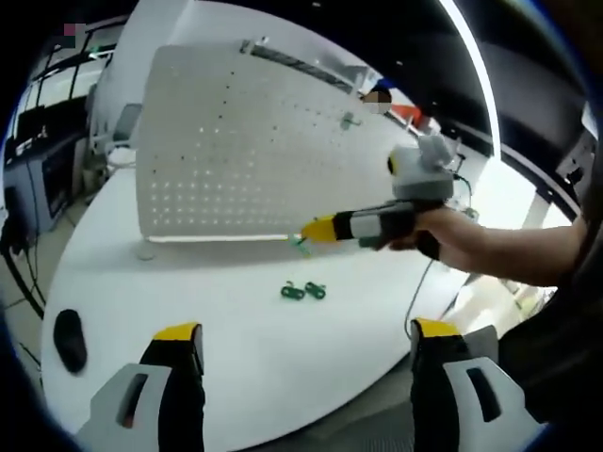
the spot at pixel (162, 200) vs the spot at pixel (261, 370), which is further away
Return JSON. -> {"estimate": "spot at pixel (162, 200)"}
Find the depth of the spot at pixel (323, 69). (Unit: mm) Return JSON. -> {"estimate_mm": 1912}
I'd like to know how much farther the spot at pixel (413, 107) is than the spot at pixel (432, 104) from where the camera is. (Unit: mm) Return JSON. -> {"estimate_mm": 493}
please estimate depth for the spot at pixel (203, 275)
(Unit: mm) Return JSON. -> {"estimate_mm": 323}
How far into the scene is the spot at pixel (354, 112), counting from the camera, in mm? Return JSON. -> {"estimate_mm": 377}
